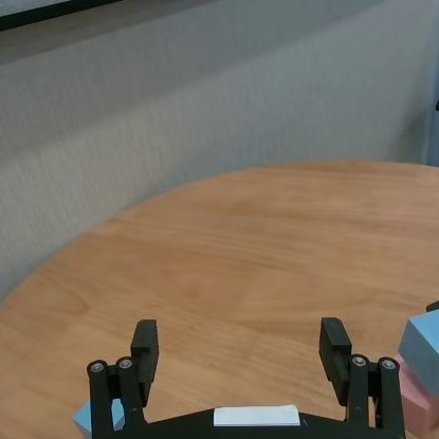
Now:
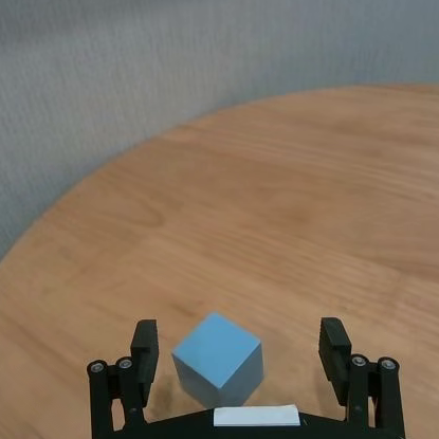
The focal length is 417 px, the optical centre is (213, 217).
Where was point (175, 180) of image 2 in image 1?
[99, 271]
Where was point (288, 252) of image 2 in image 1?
[179, 324]
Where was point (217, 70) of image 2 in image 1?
[136, 170]
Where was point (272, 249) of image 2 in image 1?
[167, 323]
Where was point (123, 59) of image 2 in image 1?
[51, 177]
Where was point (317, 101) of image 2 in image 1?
[221, 185]
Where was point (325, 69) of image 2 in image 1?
[236, 150]
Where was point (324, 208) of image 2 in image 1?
[211, 284]
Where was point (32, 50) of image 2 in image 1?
out of view
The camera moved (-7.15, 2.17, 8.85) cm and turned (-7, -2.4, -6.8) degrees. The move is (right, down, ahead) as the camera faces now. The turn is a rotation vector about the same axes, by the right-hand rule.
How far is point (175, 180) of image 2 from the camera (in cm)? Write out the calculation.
In image 1: (99, 271)
Lens distortion: small
Without the rotation = (99, 271) rotated by (7, 2.4, 6.8) degrees = (116, 207)
Parallax in x = 116 - 175 = -59 px
Pixels from centre = 116 - 213 = -97 px
Depth = (focal length * move right - pixels from centre * move ahead) / parallax = (417 * (-7.15) - (-97) * 8.85) / (-59) = (-2981.55 - (-858.45)) / (-59) = -2123.1 / (-59) = 36.0 cm
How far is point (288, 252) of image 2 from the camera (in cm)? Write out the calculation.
In image 1: (179, 324)
Lens distortion: small
Without the rotation = (179, 324) rotated by (7, 2.4, 6.8) degrees = (188, 267)
Parallax in x = 188 - 288 = -100 px
Pixels from centre = 188 - 213 = -25 px
Depth = (focal length * move right - pixels from centre * move ahead) / parallax = (417 * (-7.15) - (-25) * 8.85) / (-100) = (-2981.55 - (-221.25)) / (-100) = -2760.3 / (-100) = 27.6 cm
